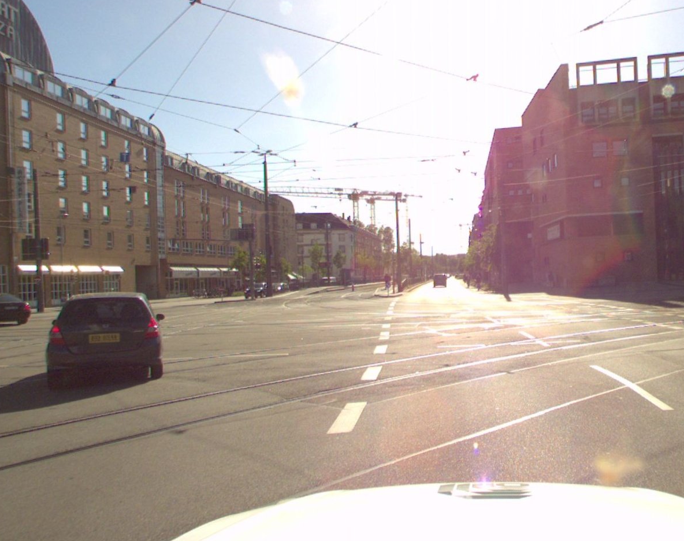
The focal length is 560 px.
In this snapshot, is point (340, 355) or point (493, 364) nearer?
point (493, 364)

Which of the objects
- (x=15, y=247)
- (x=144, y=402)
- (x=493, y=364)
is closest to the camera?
(x=144, y=402)

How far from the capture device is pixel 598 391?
6398 millimetres

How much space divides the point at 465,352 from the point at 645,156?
42684 millimetres

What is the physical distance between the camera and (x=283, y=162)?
19.7 meters

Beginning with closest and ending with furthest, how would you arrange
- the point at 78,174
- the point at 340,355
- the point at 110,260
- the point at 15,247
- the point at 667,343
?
1. the point at 667,343
2. the point at 340,355
3. the point at 15,247
4. the point at 78,174
5. the point at 110,260

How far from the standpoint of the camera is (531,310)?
21007 millimetres

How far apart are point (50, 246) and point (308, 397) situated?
5920 cm

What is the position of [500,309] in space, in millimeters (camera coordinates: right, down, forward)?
(6736, 1632, 22651)

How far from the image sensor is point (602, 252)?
4618 cm

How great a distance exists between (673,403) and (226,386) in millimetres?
6634

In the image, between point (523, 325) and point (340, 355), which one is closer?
point (340, 355)

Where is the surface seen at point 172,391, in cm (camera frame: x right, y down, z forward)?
(-242, 181, 943)

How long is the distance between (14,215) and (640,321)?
55.5m

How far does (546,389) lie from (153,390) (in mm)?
6062

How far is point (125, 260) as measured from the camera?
72.8 m

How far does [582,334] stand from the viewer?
41.4 ft

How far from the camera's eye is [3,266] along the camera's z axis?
56.2 m

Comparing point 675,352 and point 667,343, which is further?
point 667,343

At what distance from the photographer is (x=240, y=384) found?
9.46m

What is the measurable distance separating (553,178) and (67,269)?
160 feet

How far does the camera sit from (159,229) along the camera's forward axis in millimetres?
80671

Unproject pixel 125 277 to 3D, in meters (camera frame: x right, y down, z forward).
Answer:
(-23.63, 0.79, 72.62)
